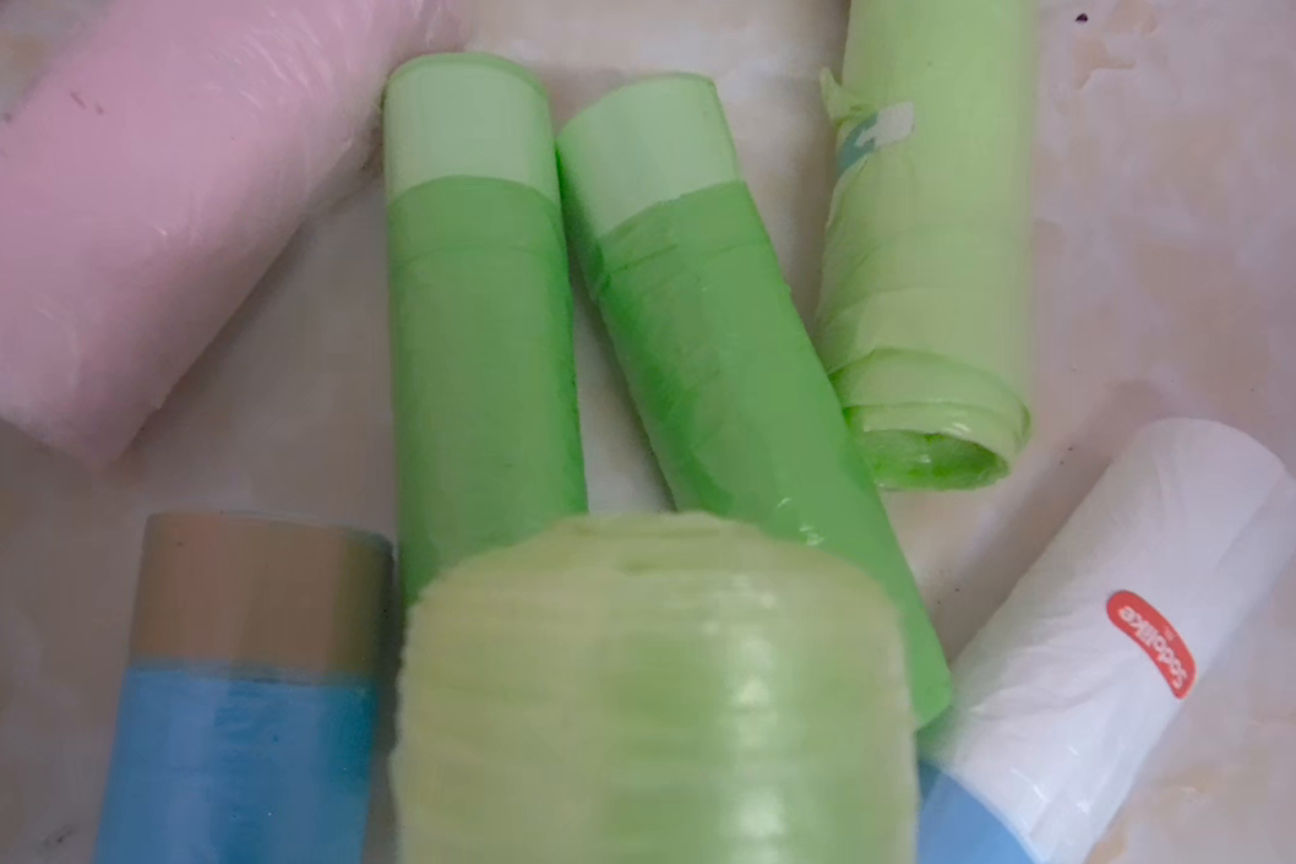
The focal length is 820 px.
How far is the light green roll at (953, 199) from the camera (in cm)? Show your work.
Actual size ≈ 4.6 cm
Edge pixels: (834, 197), (1029, 201)
Apparent size = √((1029 − 834)² + (201 − 197)²) = 195 px
Depth = focal length × actual size / apparent size = 820 × 4.6 / 195 = 19.3 cm
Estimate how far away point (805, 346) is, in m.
0.183
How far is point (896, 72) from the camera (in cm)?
20.1
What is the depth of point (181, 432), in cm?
18.6
